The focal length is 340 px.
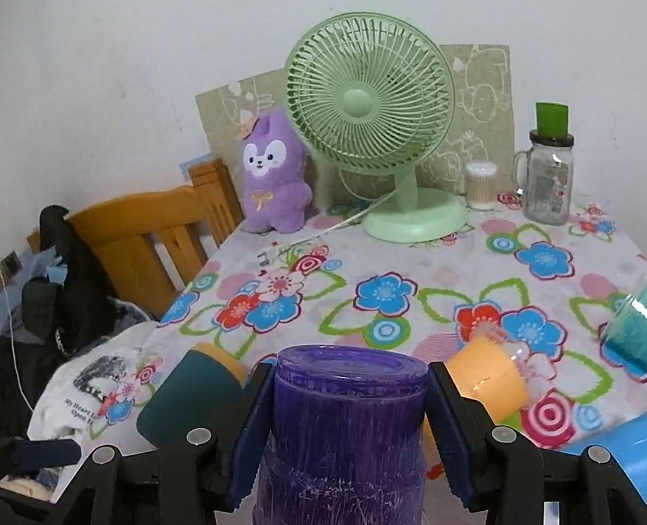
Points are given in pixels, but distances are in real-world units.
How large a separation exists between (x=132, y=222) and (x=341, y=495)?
873mm

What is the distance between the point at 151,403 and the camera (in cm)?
25.6

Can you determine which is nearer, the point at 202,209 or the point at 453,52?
the point at 453,52

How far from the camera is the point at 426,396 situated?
0.311 ft

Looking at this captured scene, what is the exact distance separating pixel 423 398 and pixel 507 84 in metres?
0.60

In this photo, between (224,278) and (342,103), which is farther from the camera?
(224,278)

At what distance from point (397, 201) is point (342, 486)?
19.42 inches

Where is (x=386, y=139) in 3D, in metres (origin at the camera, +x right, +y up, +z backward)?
(0.073, 0.150, -0.381)

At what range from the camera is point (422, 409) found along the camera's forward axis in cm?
9.2

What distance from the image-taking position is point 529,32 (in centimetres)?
39.9

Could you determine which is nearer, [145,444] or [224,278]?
[145,444]

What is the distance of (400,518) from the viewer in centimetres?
7.9

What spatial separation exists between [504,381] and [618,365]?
0.16 metres

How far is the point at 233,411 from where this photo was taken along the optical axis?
8.6 cm

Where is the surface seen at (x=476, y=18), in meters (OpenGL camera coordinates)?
(0.248, 0.428, -0.417)

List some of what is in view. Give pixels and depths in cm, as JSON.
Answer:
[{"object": "purple cup", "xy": [345, 463], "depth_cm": 7.9}, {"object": "floral tablecloth", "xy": [544, 261], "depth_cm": 37.3}]

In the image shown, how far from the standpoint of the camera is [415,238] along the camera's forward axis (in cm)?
48.2

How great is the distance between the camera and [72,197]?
0.83 metres
